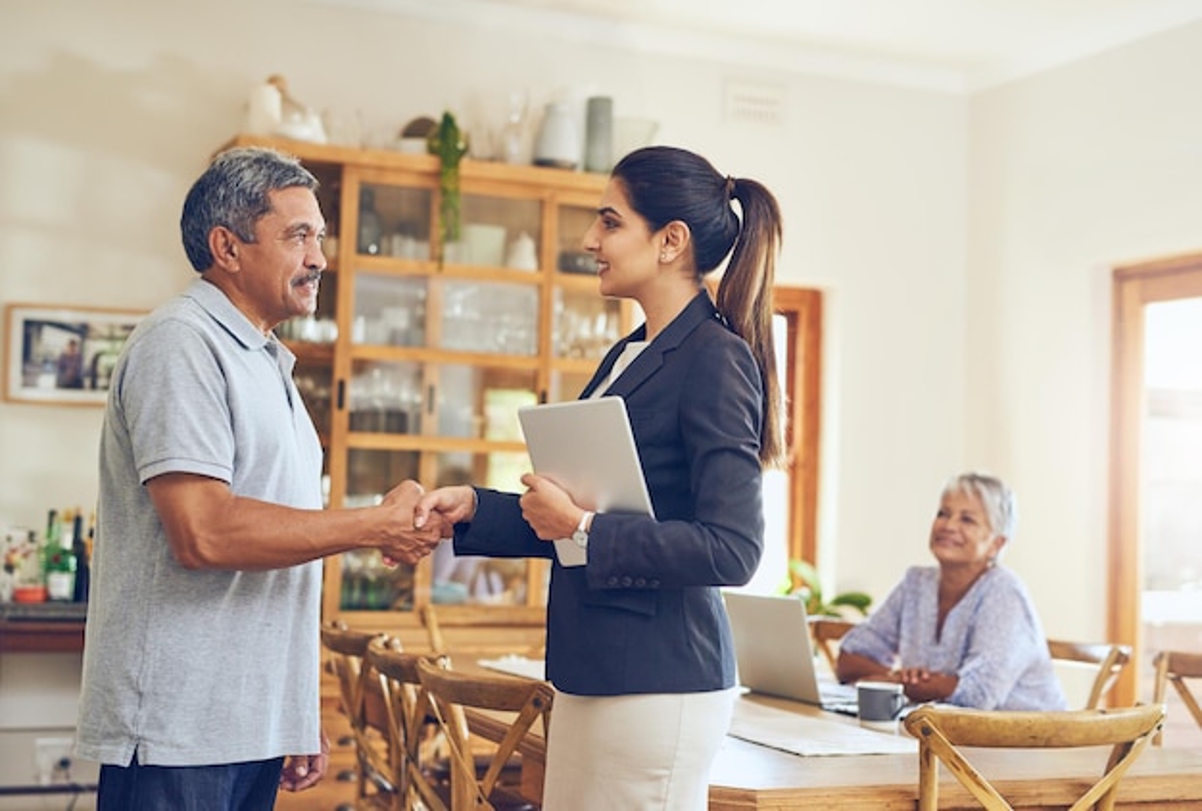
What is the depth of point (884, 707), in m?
3.125
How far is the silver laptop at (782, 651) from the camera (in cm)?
342.0
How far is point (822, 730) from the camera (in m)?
2.912
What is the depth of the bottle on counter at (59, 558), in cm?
491.8
